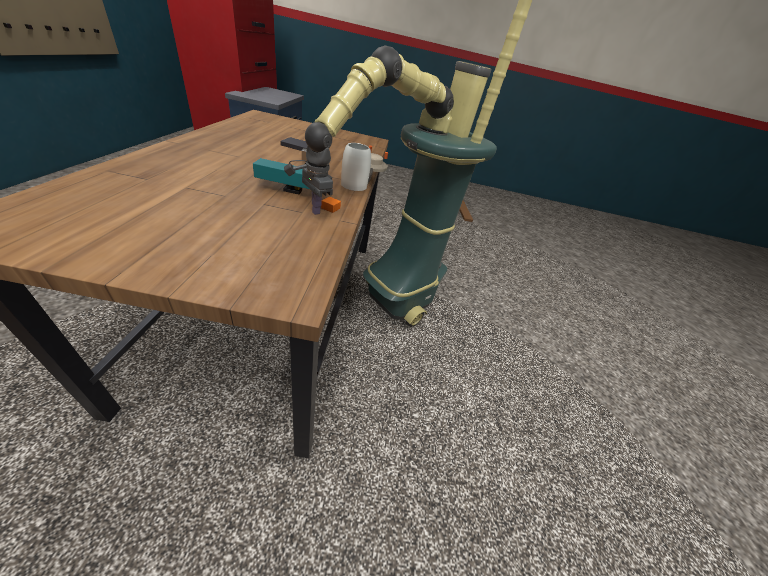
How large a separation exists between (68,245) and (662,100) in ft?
17.690

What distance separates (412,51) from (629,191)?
354.4 centimetres

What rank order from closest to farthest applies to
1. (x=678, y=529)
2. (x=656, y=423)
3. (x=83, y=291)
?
(x=83, y=291), (x=678, y=529), (x=656, y=423)

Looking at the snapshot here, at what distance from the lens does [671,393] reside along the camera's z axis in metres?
1.832

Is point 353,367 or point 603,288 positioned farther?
point 603,288

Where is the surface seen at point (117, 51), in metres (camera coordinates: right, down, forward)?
(-2.494, -2.213, 2.741)

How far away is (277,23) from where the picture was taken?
3414mm

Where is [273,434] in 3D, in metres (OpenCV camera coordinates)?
(-0.467, 0.620, 1.239)

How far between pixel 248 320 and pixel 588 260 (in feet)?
11.290

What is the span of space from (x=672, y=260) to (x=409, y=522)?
4.239m

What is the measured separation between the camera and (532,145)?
3.940 m

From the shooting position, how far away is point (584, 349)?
1996 mm

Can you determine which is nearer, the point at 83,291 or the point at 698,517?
the point at 83,291

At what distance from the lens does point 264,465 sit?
1.148 metres

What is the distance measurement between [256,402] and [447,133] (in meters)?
1.459

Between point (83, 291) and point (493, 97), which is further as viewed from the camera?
point (493, 97)

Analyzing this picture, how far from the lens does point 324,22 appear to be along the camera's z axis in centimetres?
336.7

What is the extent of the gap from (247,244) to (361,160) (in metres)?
0.569

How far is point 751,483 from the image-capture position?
1.465 metres

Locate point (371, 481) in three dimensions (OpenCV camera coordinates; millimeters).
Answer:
(-50, 775, 1173)

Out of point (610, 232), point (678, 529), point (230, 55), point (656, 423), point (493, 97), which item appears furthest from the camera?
point (610, 232)

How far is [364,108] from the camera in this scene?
3866 mm

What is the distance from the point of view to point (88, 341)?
1403mm
